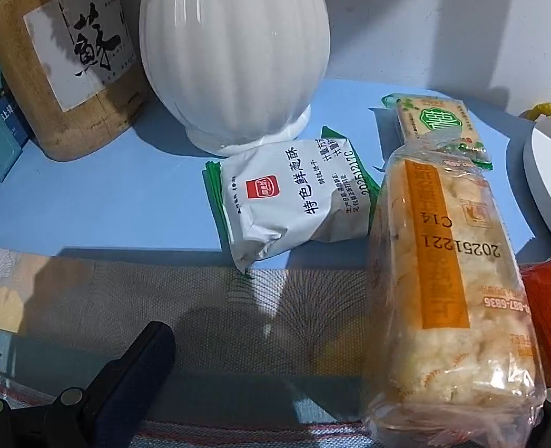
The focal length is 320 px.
which nearer the spot at pixel (158, 342) vs the spot at pixel (84, 8)	The spot at pixel (158, 342)
farther item, the spot at pixel (518, 318) vs the spot at pixel (136, 255)	The spot at pixel (136, 255)
distance camera to the spot at pixel (313, 19)	11.5 centimeters
spatial distance the spot at pixel (518, 318) to the spot at pixel (52, 329)	16.8 centimeters
sensor-to-spot at pixel (269, 265) distance	12.8 centimeters
point-to-point distance the spot at pixel (158, 342)–the spot at pixel (313, 19)	13.6 centimeters
